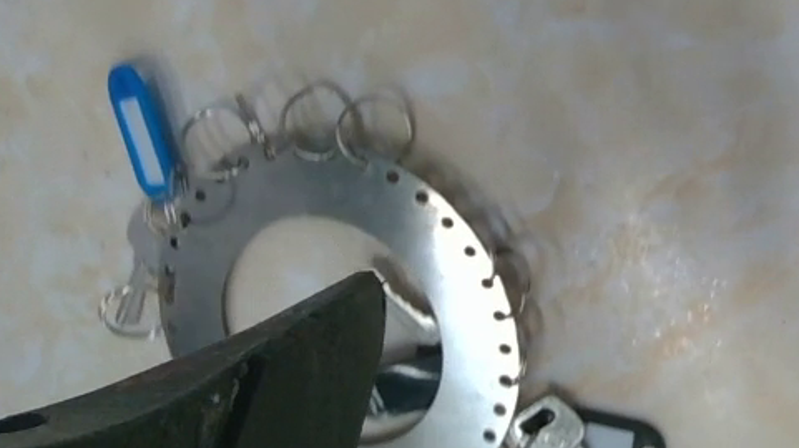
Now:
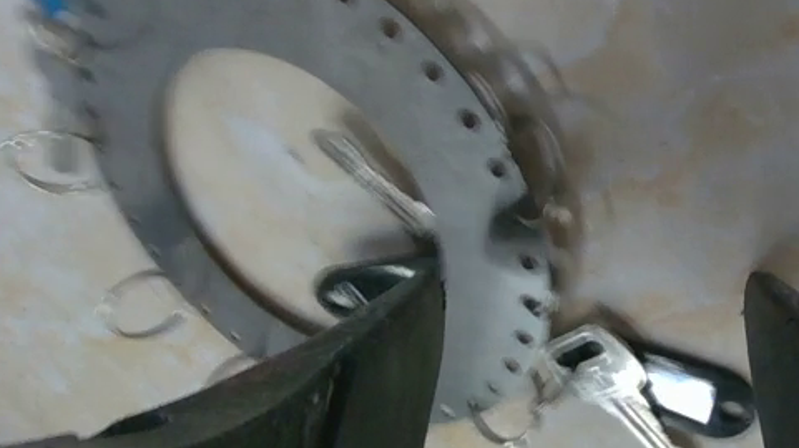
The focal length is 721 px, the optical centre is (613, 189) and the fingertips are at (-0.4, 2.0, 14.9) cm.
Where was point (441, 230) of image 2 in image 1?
[441, 335]
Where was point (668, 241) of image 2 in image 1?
[597, 329]
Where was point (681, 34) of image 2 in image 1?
[598, 194]
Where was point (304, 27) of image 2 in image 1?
[360, 199]
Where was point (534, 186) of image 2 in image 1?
[510, 294]
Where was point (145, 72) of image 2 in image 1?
[229, 238]
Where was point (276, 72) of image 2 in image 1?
[331, 231]
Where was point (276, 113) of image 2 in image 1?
[322, 262]
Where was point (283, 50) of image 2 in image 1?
[341, 215]
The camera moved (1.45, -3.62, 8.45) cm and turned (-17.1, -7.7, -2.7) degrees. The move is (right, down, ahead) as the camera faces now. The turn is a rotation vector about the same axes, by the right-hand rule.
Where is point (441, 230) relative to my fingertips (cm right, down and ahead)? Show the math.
Match in image 1: (441, 335)
Lens distortion: small
Without the rotation = (441, 335) rotated by (17.1, 7.7, 2.7) degrees = (542, 111)
Parallax in y = 111 - 230 = -119 px
Pixels from centre = 111 - 189 = -78 px
Depth = (focal length · move down - pixels from centre · move ahead) / parallax = (721 · (-3.62) - (-78) · 8.45) / (-119) = (-2610.02 - (-659.1)) / (-119) = -1950.92 / (-119) = 16.4 cm
Right of the camera = (x - centre x) · depth / focal length = (441 - 613) · 16.4 / 721 = -3.9 cm
Down from the camera = (y - centre y) · depth / focal length = (230 - 189) · 16.4 / 721 = 0.9 cm
From the fingertips = (right, down, depth) - fingertips = (-3.9, 0.9, 16.4) - (-0.4, 2.0, 14.9) = (-3.5, -1.1, 1.5) cm
If I closed now, would that point be between the fingertips? no
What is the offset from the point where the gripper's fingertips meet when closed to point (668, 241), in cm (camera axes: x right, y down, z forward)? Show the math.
Match in image 1: (597, 329)
Lens distortion: small
Without the rotation = (597, 329) rotated by (17.1, 7.7, 2.7) degrees = (693, 113)
Parallax in y = 113 - 241 = -128 px
Pixels from centre = 113 - 189 = -76 px
Depth = (focal length · move down - pixels from centre · move ahead) / parallax = (721 · (-3.62) - (-76) · 8.45) / (-128) = (-2610.02 - (-642.2)) / (-128) = -1967.82 / (-128) = 15.4 cm
Right of the camera = (x - centre x) · depth / focal length = (668 - 613) · 15.4 / 721 = 1.2 cm
Down from the camera = (y - centre y) · depth / focal length = (241 - 189) · 15.4 / 721 = 1.1 cm
From the fingertips = (right, down, depth) - fingertips = (1.2, 1.1, 15.4) - (-0.4, 2.0, 14.9) = (1.6, -0.9, 0.5) cm
If I closed now, would that point be between the fingertips? maybe
